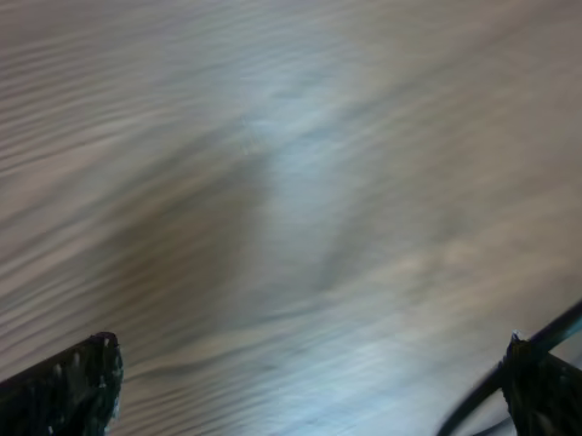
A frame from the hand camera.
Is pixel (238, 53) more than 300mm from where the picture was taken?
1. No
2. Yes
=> 1
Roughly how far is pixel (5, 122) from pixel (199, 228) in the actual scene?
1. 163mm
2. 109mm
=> 2
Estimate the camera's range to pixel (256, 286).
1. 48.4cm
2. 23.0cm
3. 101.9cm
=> 2
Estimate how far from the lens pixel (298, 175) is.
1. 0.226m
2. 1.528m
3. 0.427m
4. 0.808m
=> 1
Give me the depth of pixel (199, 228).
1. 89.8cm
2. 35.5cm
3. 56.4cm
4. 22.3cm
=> 4
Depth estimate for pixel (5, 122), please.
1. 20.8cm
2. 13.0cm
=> 1
